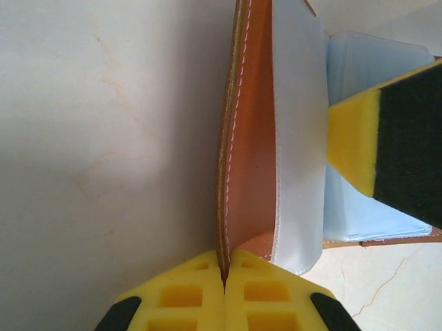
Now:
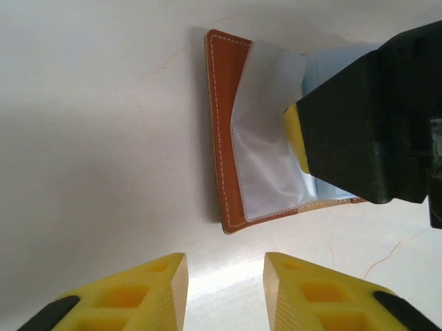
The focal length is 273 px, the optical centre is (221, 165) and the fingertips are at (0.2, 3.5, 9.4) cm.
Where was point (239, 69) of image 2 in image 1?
[270, 18]
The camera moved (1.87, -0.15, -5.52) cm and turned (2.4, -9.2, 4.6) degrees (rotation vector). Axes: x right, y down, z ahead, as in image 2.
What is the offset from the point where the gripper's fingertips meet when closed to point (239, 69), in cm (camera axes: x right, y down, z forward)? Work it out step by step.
In image 1: (270, 18)
Lens distortion: small
Without the rotation = (270, 18) rotated by (-2.4, 9.2, -4.6) degrees = (303, 22)
Disparity in x = 303 - 239 = 64 px
Pixels from centre = 303 - 221 = 82 px
Depth = (focal length * move right - pixels from centre * move ahead) / disparity = (273 * 1.87 - 82 * (-5.52)) / 64 = (510.51 - (-452.64)) / 64 = 963.15 / 64 = 15.0 cm
Right of the camera = (x - centre x) * depth / focal length = (239 - 221) * 15.0 / 273 = 1.0 cm
Down from the camera = (y - centre y) * depth / focal length = (69 - 165) * 15.0 / 273 = -5.3 cm
From the fingertips = (right, down, depth) - fingertips = (1.0, -5.3, 15.0) - (0.2, 3.5, 9.4) = (0.8, -8.8, 5.6) cm
Between the fingers? no
